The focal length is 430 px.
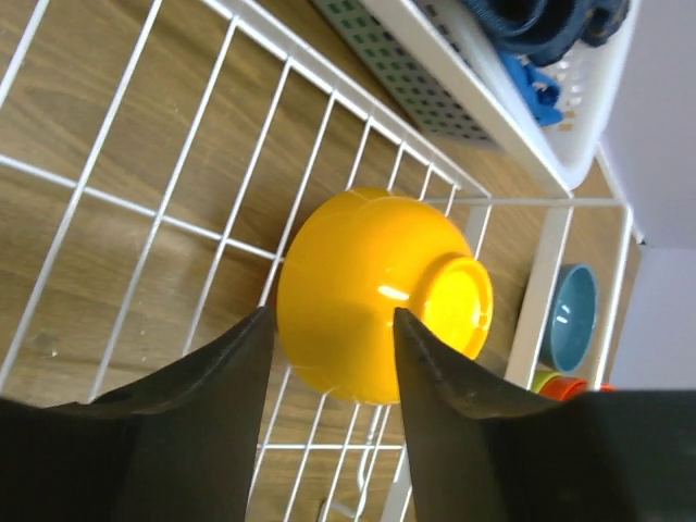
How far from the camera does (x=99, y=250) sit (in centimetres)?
18.2

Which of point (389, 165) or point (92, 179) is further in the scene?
point (389, 165)

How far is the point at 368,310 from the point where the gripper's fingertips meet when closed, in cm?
2.6

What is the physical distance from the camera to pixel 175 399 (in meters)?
0.07

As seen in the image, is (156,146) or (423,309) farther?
(156,146)

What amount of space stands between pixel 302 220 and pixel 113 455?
0.671 feet

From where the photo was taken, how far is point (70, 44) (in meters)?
0.17

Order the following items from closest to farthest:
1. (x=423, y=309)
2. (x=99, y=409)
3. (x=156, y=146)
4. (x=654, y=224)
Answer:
(x=99, y=409) < (x=423, y=309) < (x=156, y=146) < (x=654, y=224)

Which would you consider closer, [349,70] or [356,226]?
[356,226]

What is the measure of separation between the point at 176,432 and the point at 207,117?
0.575 ft

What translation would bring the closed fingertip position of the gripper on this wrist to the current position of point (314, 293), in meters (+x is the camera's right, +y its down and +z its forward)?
(-0.009, -0.008, 0.029)

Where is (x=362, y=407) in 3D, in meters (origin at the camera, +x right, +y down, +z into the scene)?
(0.008, 0.100, 0.301)

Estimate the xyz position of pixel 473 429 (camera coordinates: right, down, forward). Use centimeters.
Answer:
(1.5, 2.0, 5.2)

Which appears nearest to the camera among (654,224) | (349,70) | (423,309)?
(423,309)

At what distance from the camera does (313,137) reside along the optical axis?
0.25 m

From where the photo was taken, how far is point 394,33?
0.15 metres

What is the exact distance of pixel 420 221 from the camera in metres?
0.18

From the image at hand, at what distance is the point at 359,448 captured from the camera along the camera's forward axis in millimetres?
301

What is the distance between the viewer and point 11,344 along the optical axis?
0.17m

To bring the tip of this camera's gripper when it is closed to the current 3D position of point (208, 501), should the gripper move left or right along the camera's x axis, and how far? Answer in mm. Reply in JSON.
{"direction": "left", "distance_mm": 22}

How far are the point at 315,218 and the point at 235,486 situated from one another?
0.390 feet

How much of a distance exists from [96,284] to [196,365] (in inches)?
4.63

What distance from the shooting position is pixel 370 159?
0.28 meters

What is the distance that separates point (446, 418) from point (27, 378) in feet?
0.58

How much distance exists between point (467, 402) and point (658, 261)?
2.824 feet

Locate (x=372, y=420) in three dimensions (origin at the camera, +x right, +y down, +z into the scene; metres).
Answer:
(0.016, 0.112, 0.308)

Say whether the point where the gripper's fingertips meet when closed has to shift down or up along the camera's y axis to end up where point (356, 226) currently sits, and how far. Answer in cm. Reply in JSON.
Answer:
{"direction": "up", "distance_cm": 3.5}
